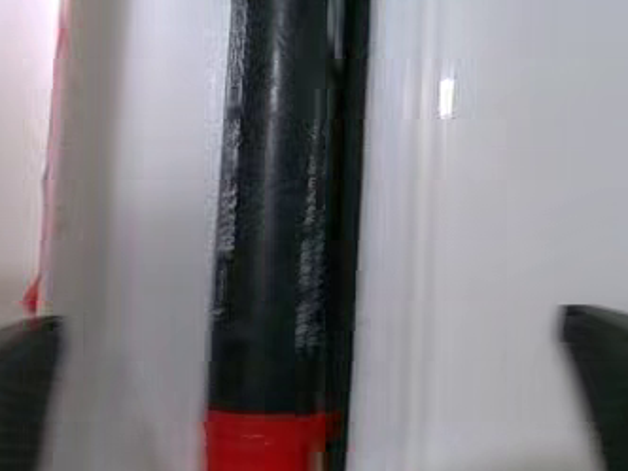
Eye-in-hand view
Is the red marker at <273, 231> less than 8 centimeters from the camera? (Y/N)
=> N.
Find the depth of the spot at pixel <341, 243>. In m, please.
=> Roughly 0.116 meters.
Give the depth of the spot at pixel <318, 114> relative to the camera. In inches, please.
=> Roughly 4.4 inches.
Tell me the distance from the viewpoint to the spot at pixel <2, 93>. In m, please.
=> Roughly 0.120 meters.
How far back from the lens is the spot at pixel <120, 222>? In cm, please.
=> Roughly 11.7 centimeters.
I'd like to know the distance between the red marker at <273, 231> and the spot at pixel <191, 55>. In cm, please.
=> Roughly 3.5 centimeters.
